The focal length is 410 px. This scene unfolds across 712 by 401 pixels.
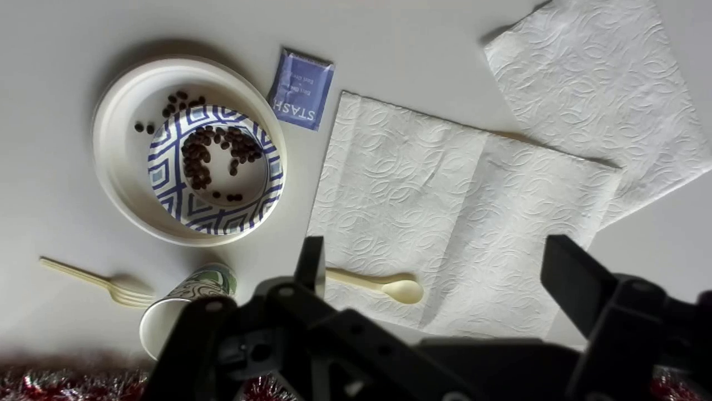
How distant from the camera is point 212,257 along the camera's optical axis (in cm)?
53.4

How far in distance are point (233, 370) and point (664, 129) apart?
55.1 cm

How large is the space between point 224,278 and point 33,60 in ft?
1.082

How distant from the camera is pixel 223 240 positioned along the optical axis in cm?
51.0

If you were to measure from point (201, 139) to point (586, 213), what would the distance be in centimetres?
47.6

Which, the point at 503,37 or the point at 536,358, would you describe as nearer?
the point at 536,358

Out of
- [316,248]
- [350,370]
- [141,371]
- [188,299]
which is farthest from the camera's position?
[141,371]

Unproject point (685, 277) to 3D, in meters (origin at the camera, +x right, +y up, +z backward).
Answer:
(0.426, -0.097, -0.534)

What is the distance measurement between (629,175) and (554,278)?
432 mm

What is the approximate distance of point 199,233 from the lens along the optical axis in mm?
508

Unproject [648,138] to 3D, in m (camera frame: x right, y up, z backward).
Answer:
(0.341, 0.077, -0.480)

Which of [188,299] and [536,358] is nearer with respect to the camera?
[536,358]

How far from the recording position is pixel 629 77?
18.16 inches

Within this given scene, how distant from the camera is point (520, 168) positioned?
490 millimetres

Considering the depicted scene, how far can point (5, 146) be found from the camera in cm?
49.2

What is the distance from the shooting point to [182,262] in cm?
53.5

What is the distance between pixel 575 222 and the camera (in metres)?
0.508

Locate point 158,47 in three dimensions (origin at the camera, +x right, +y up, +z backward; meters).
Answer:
(-0.226, 0.176, -0.461)

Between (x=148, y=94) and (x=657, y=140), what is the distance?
597 millimetres

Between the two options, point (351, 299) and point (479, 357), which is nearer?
point (479, 357)

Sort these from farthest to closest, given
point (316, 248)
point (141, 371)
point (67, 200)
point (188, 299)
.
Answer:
point (141, 371) → point (67, 200) → point (188, 299) → point (316, 248)

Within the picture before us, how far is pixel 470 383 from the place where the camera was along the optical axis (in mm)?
80

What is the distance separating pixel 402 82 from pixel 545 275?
348 mm
